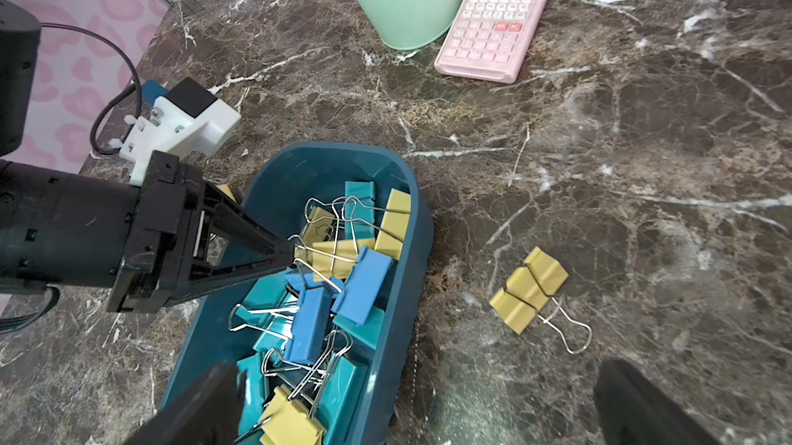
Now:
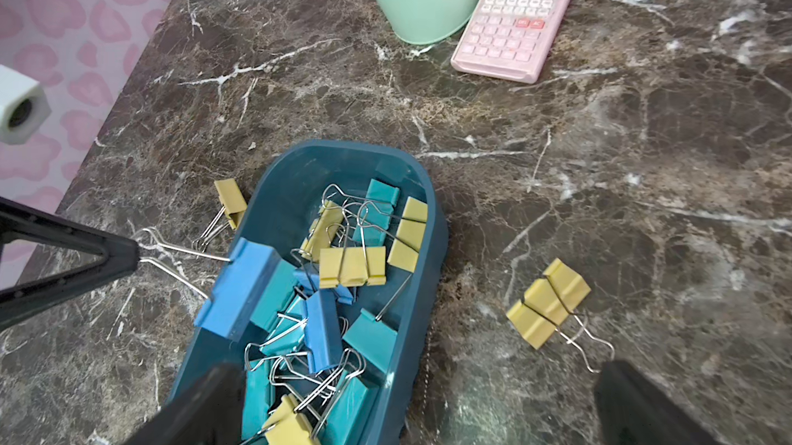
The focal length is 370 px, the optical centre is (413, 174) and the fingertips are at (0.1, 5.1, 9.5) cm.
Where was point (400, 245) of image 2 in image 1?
[385, 236]
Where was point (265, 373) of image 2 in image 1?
[258, 367]
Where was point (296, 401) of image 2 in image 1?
[289, 390]
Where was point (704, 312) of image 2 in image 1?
[674, 291]
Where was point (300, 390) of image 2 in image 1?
[293, 379]
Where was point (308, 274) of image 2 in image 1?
[302, 275]
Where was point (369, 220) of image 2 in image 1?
[356, 215]
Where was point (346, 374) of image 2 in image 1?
[334, 354]
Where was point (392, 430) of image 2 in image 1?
[382, 418]
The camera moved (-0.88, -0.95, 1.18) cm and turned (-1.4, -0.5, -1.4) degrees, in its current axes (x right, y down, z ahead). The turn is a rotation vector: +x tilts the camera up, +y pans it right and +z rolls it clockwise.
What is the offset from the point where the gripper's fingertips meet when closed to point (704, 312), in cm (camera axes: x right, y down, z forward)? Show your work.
Match in image 1: (674, 291)
Lens distortion: small
Corrected for the turn = (674, 291) rotated by (1.4, 0.5, 1.4) degrees = (674, 288)
Disparity in x = 674 - 704 = -30 px
Pixels from centre = 674 - 413 = 261 px
Depth = (focal length · move right - pixels from centre · move ahead) / disparity = (370 · (-0.88) - 261 · 1.18) / (-30) = (-325.6 - 307.98) / (-30) = -633.58 / (-30) = 21.1 cm
Right of the camera ≈ 16.6 cm
Down from the camera ≈ 7.4 cm
Offset = (right, down, depth) - fingertips = (16.6, 7.4, 21.1) - (0.1, 5.1, 9.5) = (16.5, 2.3, 11.6) cm
Between the fingers? no
